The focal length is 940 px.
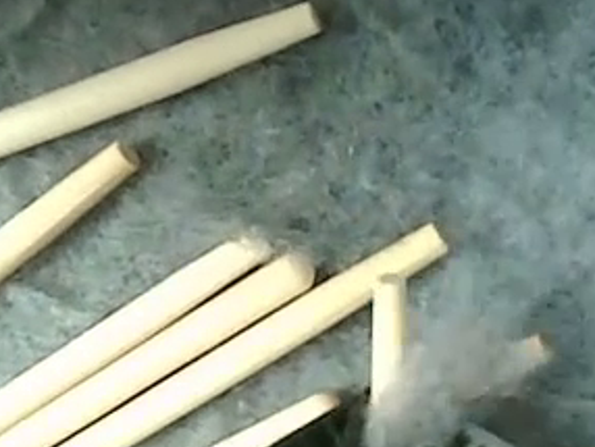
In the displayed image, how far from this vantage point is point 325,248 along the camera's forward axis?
0.417 ft

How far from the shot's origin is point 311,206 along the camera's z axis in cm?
12.6

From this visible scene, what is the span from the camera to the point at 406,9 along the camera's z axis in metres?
0.116

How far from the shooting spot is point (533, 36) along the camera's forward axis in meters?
0.113

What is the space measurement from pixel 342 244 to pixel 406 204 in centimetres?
1.0

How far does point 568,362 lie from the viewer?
0.123 m

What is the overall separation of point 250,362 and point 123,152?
1.28 inches

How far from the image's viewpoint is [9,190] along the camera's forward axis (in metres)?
0.137

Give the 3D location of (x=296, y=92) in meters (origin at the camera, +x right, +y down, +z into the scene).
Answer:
(0.000, -0.017, 0.122)

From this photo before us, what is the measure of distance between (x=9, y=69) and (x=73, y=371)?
0.042m

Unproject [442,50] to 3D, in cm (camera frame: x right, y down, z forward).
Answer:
(1.8, -2.1, 11.6)

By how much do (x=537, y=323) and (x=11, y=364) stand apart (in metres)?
0.078

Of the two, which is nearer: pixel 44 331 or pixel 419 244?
pixel 419 244

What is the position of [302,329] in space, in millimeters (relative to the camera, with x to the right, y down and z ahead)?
(1, 14, 127)

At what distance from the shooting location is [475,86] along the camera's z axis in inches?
4.58

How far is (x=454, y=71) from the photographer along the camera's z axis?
0.117 metres

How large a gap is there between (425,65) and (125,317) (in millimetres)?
54

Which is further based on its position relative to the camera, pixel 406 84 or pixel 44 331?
pixel 44 331

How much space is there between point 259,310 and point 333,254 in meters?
0.013

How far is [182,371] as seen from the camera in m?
0.136
